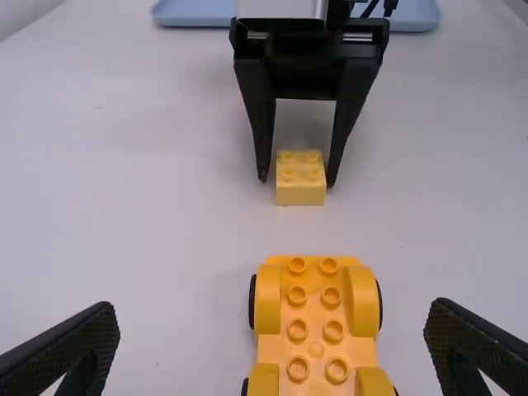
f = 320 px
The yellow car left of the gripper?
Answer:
no
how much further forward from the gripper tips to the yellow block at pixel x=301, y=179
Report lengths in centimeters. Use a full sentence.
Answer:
Only counting the approach direction, the yellow block at pixel x=301, y=179 is forward of the fingertip plane by 12.3 cm.
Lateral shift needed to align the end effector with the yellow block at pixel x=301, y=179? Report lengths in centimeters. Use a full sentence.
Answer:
With respect to the gripper tips, the lateral displacement of the yellow block at pixel x=301, y=179 is 1.9 cm to the right.
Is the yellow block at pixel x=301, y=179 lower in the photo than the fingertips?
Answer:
No.
